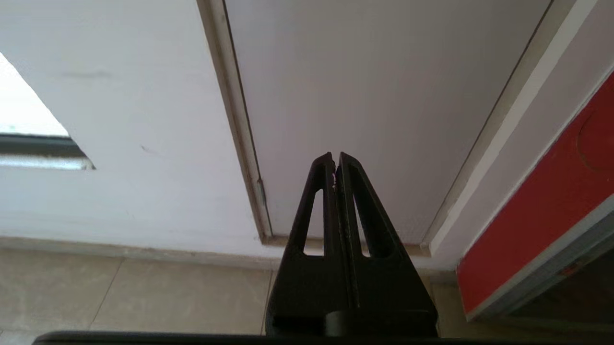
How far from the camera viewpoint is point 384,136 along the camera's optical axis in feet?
2.322

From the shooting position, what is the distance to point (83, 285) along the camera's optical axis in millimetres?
1228

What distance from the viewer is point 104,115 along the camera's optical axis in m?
0.699

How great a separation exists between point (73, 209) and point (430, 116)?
1.151 metres

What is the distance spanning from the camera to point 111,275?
4.106 feet

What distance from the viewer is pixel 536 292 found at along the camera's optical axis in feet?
2.428

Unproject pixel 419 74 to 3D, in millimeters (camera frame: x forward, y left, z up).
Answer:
(582, -206, 191)

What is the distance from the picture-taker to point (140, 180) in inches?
34.87

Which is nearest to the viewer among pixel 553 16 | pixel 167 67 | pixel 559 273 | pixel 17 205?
pixel 553 16

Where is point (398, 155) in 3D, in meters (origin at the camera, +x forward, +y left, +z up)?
(0.749, -0.215, 0.053)

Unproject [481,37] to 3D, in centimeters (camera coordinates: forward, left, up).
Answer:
(52.0, -28.8, 23.3)

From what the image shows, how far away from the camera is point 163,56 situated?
1.870ft

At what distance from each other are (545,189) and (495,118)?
0.177 meters

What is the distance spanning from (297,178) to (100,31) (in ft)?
1.723

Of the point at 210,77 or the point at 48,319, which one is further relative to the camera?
the point at 48,319

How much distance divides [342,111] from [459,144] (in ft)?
0.918

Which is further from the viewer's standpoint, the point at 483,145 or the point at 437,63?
the point at 483,145

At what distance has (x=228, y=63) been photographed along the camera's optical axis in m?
0.605

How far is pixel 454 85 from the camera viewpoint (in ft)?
1.946

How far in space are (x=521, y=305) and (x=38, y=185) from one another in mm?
1438

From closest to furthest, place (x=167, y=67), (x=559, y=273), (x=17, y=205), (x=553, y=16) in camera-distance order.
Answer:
(x=553, y=16), (x=167, y=67), (x=559, y=273), (x=17, y=205)

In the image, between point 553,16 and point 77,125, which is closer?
point 553,16

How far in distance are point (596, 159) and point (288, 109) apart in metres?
0.559
